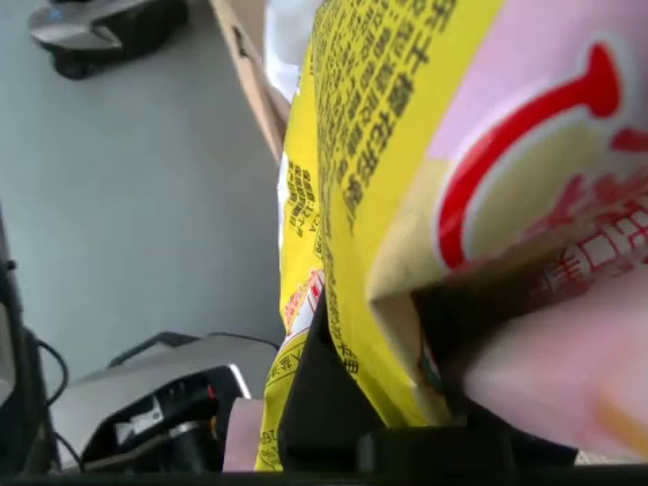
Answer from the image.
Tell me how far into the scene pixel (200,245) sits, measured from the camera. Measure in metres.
1.39
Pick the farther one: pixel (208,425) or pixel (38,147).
pixel (38,147)
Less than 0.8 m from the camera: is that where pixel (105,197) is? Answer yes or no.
no
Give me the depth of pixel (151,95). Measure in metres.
1.86
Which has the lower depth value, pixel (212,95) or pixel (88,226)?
pixel (88,226)
